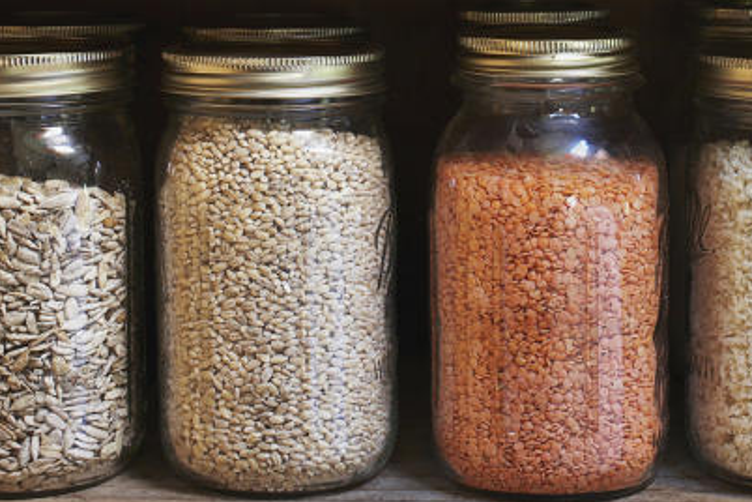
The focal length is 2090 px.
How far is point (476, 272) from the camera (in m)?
0.820
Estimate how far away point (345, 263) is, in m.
0.824
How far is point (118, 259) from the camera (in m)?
0.836
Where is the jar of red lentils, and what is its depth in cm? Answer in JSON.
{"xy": [547, 270], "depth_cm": 81.2}
